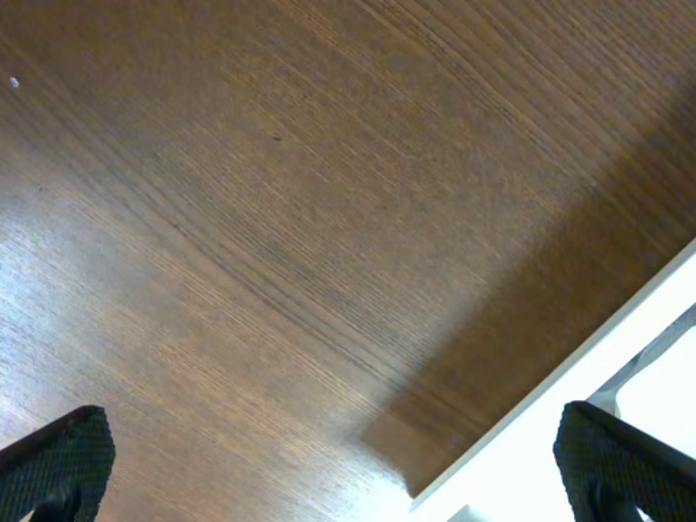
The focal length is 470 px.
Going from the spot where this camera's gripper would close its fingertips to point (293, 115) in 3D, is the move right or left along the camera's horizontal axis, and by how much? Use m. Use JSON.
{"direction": "left", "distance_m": 0.026}

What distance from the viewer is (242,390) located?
306 mm

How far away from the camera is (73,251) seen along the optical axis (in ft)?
0.94

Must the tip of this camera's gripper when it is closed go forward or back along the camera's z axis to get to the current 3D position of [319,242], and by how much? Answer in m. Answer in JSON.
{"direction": "forward", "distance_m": 0.176}

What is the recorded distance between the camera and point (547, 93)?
237 mm

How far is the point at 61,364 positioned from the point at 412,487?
252 millimetres

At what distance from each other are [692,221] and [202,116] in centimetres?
26.9

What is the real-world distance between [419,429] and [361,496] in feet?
0.23

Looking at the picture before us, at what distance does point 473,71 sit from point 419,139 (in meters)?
0.04

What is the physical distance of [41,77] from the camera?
255 mm

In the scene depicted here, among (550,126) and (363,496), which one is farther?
(363,496)

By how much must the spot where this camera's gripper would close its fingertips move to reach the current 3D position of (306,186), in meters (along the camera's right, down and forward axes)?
(-0.020, -0.075, 0.166)

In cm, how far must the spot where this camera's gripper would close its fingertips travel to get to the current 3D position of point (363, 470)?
24.8

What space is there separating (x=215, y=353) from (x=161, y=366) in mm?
39

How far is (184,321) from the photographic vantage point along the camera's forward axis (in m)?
0.29

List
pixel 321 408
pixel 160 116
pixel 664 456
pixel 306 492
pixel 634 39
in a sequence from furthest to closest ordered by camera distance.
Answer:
pixel 306 492 → pixel 321 408 → pixel 160 116 → pixel 634 39 → pixel 664 456

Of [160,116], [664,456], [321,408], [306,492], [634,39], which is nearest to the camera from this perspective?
[664,456]

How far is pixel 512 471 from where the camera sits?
0.31 metres

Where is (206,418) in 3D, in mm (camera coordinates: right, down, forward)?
(-96, 106, 315)

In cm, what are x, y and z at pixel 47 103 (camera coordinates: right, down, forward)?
(-16.9, -8.8, 25.9)

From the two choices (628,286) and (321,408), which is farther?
(321,408)

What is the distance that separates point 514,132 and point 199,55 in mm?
169

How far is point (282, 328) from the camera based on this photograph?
29.0 centimetres

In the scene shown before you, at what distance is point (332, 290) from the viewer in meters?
0.28

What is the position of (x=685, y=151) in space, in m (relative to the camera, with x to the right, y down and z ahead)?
(0.172, -0.056, 0.242)

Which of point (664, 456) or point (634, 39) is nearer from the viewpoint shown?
point (664, 456)

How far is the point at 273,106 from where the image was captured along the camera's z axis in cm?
25.0
